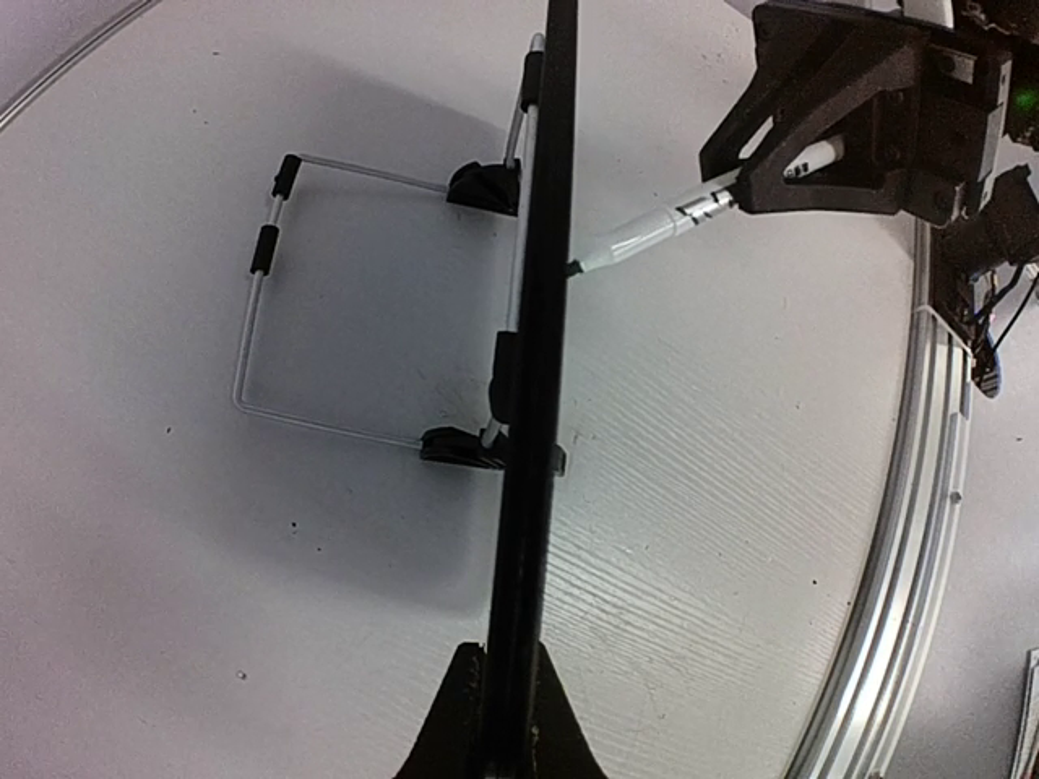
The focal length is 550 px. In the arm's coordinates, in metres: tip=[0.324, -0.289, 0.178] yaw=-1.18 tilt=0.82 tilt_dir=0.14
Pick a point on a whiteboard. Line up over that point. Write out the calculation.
Whiteboard: at (547, 244)
Where the gripper would land: (414, 603)
Error right in the picture ≈ -0.007 m (measured parallel to the ground, though from here the point appears right of the landing spot)
Error up in the picture ≈ 0.057 m
Picture right, in the arm's axes = (cos(yaw), sin(yaw)) = (cos(-1.18), sin(-1.18)) = (0.381, -0.925)
Picture up, in the arm's axes = (-sin(yaw), cos(yaw)) = (0.925, 0.381)
Move = error right × picture right + error up × picture up = -0.007 × (0.381, -0.925) + 0.057 × (0.925, 0.381) = (0.050, 0.028) m
Goal = tip + move = (0.324, -0.289) + (0.050, 0.028) = (0.374, -0.261) m
Length of the move = √(0.050² + 0.028²) = 0.057 m
Lined up to begin with (within 0.02 m)? 0.057 ≥ 0.02, so no
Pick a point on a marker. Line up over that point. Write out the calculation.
Marker: at (650, 236)
Where the gripper would land: (414, 603)
Error right in the picture ≈ 0.039 m
Error up in the picture ≈ 0.100 m
Picture right, in the arm's axes = (cos(yaw), sin(yaw)) = (cos(-1.18), sin(-1.18)) = (0.381, -0.925)
Picture up, in the arm's axes = (-sin(yaw), cos(yaw)) = (0.925, 0.381)
Move = error right × picture right + error up × picture up = 0.039 × (0.381, -0.925) + 0.100 × (0.925, 0.381) = (0.107, 0.002) m
Goal = tip + move = (0.324, -0.289) + (0.107, 0.002) = (0.431, -0.287) m
Length of the move = √(0.107² + 0.002²) = 0.107 m
Lined up to begin with (within 0.02 m)? 0.107 ≥ 0.02, so no
